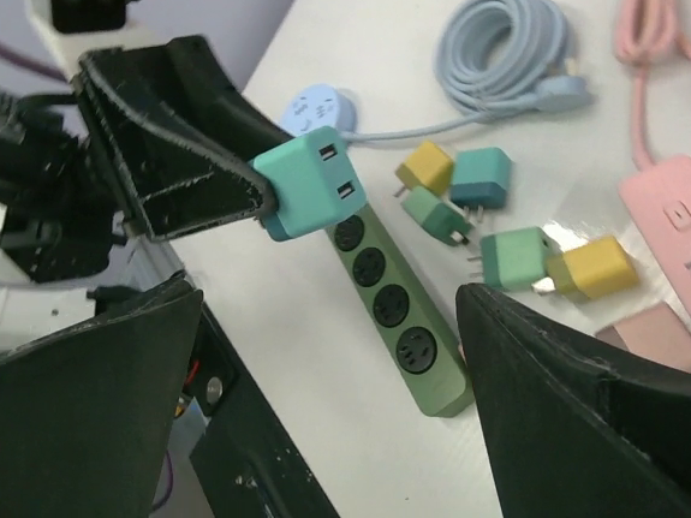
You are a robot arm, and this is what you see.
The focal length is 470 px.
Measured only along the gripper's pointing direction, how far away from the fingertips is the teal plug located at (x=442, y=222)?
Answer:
6 inches
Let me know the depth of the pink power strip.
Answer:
11 inches
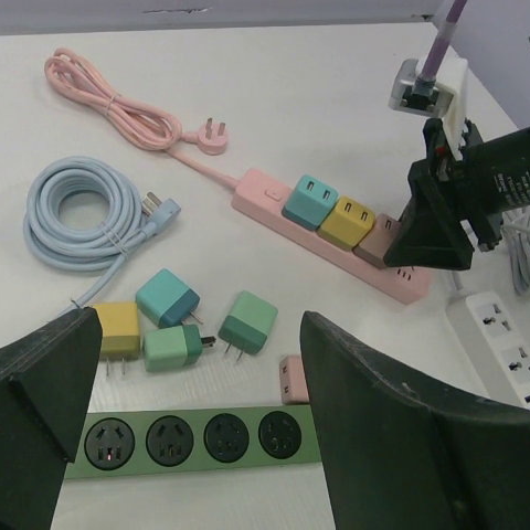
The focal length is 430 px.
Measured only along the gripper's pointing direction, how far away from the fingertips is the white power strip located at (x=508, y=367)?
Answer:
4 inches
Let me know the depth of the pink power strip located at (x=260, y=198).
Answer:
18 inches
